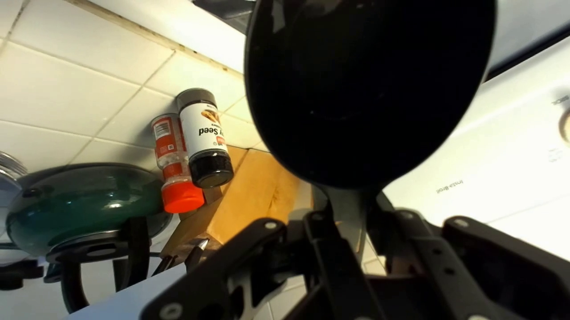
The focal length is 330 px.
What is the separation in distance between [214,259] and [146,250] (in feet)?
1.209

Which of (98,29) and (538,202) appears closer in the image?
(98,29)

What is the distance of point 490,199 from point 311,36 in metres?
0.342

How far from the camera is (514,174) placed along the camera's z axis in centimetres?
36.9

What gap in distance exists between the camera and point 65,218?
1.304 ft

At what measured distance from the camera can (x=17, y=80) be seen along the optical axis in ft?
0.968

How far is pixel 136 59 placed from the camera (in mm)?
314

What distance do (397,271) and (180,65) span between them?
1.000 feet

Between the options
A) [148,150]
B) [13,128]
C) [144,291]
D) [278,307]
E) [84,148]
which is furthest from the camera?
[278,307]

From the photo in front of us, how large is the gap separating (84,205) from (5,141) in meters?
0.107

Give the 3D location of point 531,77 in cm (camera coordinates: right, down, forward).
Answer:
(25.7, -9.1, 34.4)

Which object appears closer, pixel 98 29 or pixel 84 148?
pixel 98 29

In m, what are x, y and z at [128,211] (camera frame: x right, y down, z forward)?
(-0.209, 0.064, 0.429)

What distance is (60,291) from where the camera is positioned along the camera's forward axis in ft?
2.348

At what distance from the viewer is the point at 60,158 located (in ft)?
1.380

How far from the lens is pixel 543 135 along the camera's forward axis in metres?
0.353

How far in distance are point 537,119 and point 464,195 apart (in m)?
0.111

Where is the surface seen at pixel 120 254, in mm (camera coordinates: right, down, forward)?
(-254, 141, 496)

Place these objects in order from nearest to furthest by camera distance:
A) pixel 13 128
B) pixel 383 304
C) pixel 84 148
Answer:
pixel 383 304, pixel 13 128, pixel 84 148

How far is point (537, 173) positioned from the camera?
1.183 ft

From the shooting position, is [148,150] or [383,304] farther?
[148,150]

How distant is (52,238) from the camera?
40.4 centimetres

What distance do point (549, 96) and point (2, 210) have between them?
2.362ft
